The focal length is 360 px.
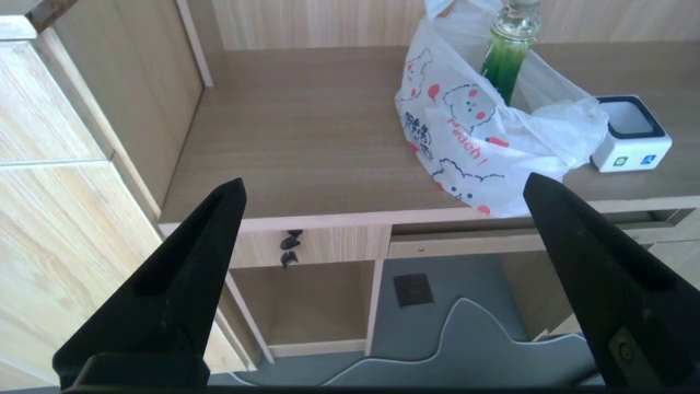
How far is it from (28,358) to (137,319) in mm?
999

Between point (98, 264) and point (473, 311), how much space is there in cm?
97.5

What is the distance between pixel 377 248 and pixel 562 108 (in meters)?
0.316

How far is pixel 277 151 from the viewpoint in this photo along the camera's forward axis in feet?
1.825

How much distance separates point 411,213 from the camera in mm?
493

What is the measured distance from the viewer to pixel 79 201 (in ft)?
1.471

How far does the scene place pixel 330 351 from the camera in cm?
103.6

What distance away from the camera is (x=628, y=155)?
512 millimetres

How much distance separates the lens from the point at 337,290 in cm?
104.5

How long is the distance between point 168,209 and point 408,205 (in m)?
0.327

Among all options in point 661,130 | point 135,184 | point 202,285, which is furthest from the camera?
point 661,130

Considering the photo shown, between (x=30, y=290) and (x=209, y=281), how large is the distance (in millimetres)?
687

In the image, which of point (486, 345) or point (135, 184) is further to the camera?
point (486, 345)

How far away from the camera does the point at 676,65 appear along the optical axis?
0.716 meters

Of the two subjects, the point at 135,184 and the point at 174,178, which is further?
the point at 174,178

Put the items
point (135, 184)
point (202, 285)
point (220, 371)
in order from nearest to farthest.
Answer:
point (202, 285) → point (135, 184) → point (220, 371)

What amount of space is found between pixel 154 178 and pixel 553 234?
1.572 feet

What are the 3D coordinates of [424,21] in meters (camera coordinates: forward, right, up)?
(0.539, 0.112, 0.284)

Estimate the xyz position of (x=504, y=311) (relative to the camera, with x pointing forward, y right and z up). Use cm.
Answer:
(111.7, 47.5, -31.1)

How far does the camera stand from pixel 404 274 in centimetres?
119.0

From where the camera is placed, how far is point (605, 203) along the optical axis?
1.666 ft

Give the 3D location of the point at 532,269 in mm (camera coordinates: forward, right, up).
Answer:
(1036, 519, -170)

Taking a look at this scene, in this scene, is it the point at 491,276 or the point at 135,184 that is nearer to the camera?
the point at 135,184
